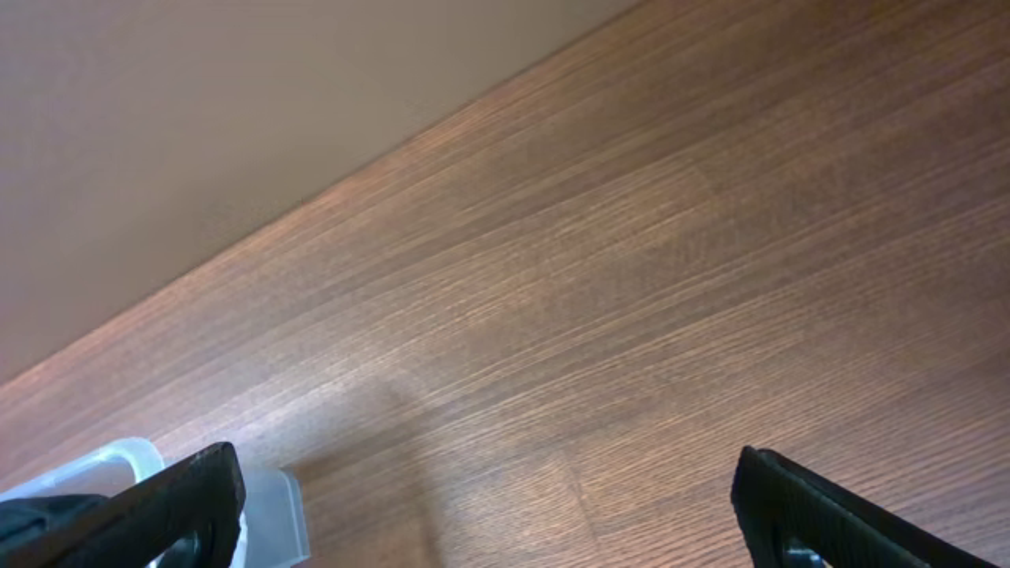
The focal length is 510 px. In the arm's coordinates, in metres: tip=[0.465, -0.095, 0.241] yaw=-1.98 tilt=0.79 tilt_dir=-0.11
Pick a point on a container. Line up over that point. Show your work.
Container: pixel (278, 497)
Where the gripper would land: (611, 458)
Error right in the picture ≈ -0.247 m
Error up in the picture ≈ -0.032 m
Picture right, in the arm's axes = (cos(yaw), sin(yaw)) = (cos(-1.98), sin(-1.98)) = (-0.398, -0.917)
Picture up, in the arm's axes = (-sin(yaw), cos(yaw)) = (0.917, -0.398)
Move = error right * picture right + error up * picture up = -0.247 * (-0.398, -0.917) + (-0.032) * (0.917, -0.398) = (0.069, 0.239) m
New position = tip + move = (0.465, -0.095) + (0.069, 0.239) = (0.534, 0.144) m
Distance to move = sqrt(0.069^2 + 0.239^2) = 0.249 m
Already lined up (within 0.02 m)? 0.249 >= 0.02, so no
